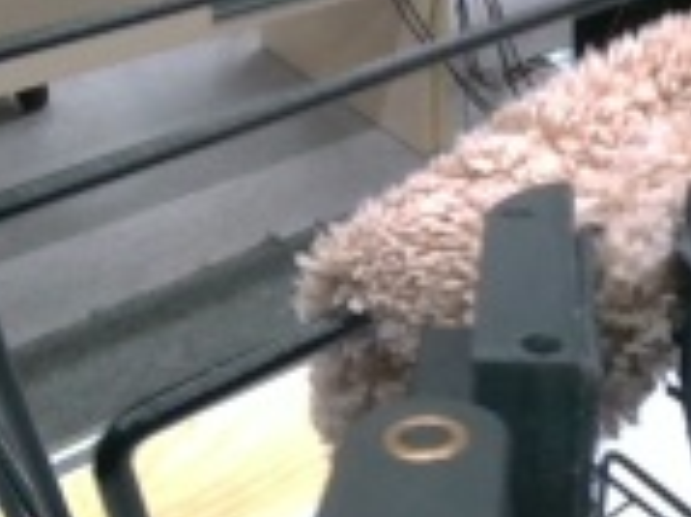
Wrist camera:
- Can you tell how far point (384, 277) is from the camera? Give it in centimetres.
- 12cm.
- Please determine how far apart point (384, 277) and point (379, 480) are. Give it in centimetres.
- 5cm.
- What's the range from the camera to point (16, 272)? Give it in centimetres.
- 165cm.
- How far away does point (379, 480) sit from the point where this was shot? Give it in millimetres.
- 65mm.
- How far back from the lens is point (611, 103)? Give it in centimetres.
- 15cm.
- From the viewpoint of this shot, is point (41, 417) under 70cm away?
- No.
